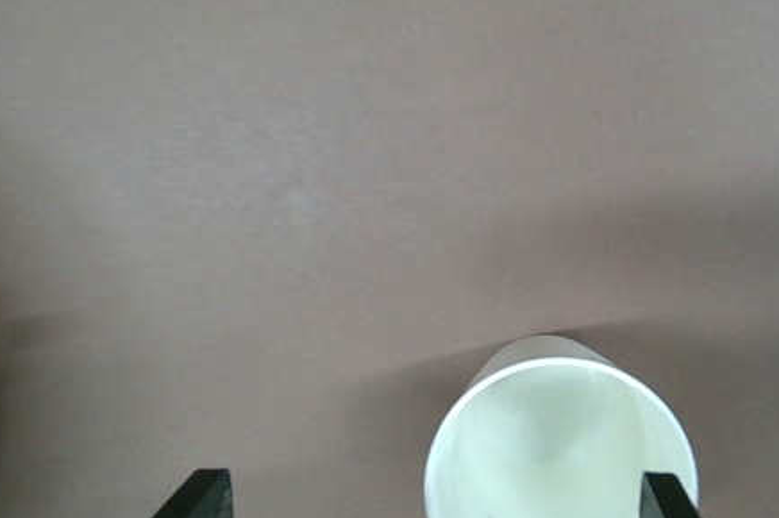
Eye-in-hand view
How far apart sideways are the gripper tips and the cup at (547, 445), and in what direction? Right by 3.7 cm.
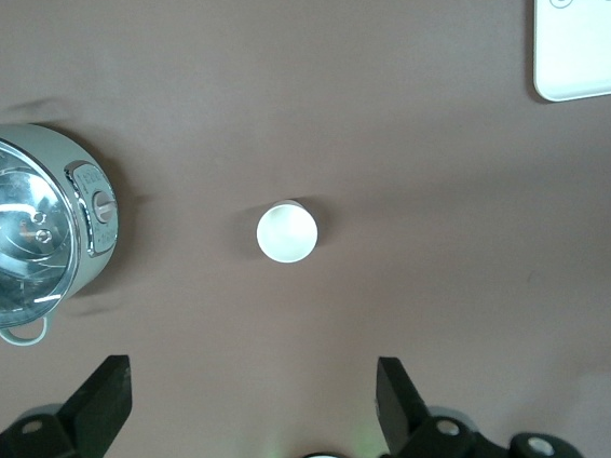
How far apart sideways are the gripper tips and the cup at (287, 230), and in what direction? Right by 2.0 cm.
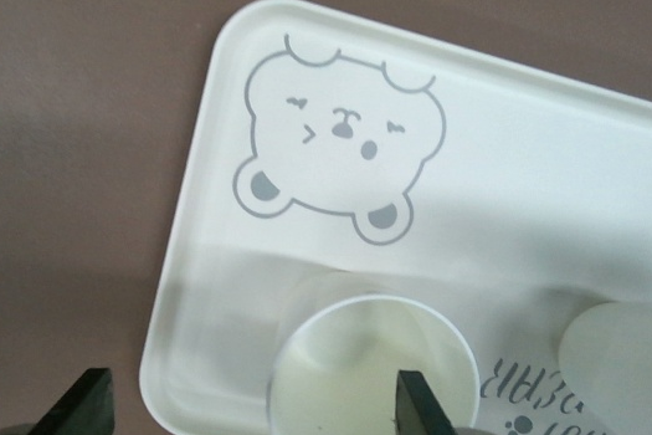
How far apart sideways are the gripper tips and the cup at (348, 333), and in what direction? Right by 4.3 cm.
